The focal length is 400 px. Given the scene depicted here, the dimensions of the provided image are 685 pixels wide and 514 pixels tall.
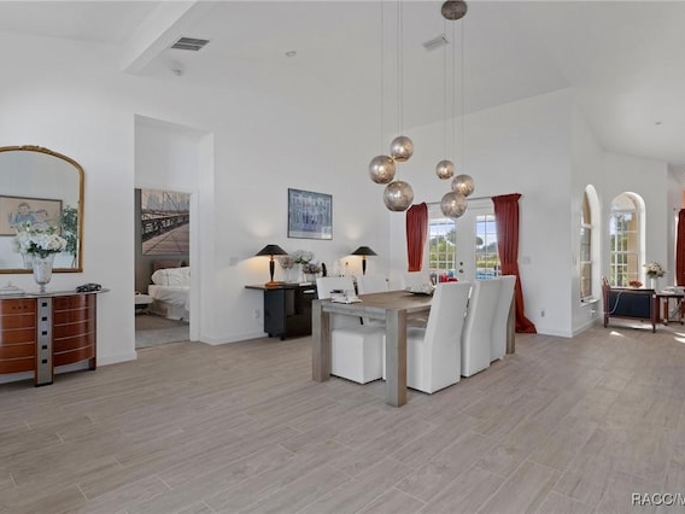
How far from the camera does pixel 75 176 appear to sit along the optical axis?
14.1 feet

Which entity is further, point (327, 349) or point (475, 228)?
point (475, 228)

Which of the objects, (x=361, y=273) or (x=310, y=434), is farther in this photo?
(x=361, y=273)

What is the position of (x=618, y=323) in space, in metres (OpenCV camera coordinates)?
(4.87, 1.18, 7.21)

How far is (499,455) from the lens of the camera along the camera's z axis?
2491 mm

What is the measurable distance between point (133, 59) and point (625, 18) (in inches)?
196

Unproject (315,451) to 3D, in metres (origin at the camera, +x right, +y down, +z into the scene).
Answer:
(-0.17, 1.22, 2.53)

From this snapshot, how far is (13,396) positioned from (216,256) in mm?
2681

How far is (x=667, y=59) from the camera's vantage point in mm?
4631

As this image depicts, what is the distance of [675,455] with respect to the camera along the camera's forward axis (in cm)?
250

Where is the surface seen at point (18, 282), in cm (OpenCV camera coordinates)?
(-322, 26, 394)

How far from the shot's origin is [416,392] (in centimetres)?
361

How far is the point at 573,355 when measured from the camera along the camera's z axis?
4.93 meters

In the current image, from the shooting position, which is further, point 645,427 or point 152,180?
point 152,180

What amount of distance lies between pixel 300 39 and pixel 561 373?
4.72m

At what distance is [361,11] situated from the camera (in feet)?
13.7

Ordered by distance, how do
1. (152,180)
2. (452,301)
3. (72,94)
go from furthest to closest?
(152,180) → (72,94) → (452,301)

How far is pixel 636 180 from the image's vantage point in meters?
8.47

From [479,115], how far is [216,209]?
15.4ft

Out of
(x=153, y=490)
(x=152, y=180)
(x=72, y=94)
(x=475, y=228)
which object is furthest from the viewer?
(x=475, y=228)

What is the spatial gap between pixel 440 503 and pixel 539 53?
5.07m

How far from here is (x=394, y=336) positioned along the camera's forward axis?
11.0 feet

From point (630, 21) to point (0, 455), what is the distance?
622cm
